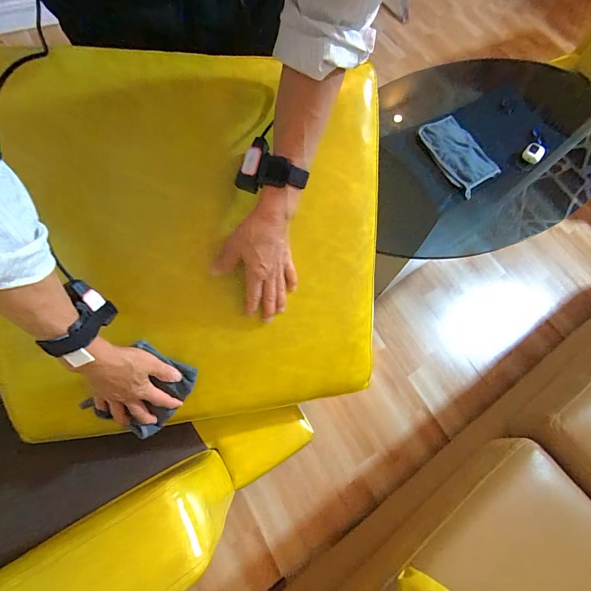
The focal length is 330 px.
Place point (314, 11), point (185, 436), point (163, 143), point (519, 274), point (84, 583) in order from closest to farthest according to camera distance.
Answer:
point (84, 583) < point (314, 11) < point (163, 143) < point (185, 436) < point (519, 274)

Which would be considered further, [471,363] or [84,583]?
[471,363]

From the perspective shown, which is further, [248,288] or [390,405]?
[390,405]

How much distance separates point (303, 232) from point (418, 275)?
2.607 ft

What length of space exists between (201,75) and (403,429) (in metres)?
1.016

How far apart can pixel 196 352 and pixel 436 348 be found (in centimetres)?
88.7

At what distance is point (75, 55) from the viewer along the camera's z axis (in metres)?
0.418

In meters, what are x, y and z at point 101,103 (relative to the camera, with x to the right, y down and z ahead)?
(-0.260, -0.257, 0.438)

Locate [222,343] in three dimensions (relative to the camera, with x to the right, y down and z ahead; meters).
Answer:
(-0.120, 0.079, 0.543)

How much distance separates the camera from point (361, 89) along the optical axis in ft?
1.693

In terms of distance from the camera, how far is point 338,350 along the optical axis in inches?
23.24

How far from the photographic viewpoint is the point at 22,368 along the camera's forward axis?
0.503 metres

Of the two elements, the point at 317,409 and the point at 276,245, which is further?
the point at 317,409

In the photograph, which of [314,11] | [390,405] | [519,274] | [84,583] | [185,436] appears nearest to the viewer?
[84,583]

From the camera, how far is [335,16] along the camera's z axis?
1.072 ft

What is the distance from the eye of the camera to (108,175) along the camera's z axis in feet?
1.528

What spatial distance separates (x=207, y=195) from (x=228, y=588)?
3.062ft

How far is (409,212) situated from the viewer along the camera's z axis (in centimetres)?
89.5

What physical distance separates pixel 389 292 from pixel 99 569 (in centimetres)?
106.0

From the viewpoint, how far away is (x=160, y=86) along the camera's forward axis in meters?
0.440

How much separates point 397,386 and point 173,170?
0.915 metres

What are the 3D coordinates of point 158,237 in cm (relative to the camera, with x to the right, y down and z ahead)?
(-20.6, -8.7, 49.5)

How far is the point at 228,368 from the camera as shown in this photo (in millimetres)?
556
